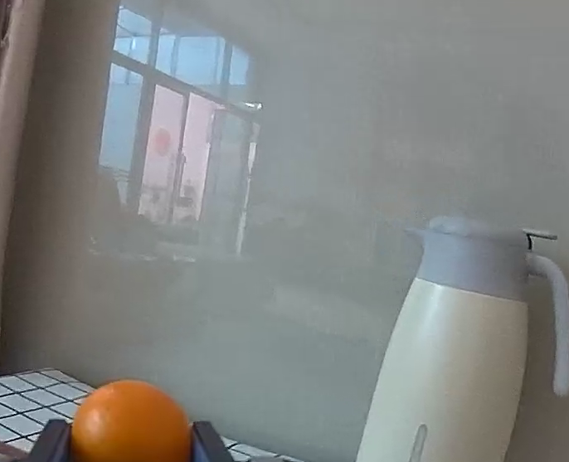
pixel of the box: No box in view
smooth round orange position in the image: <131, 451>
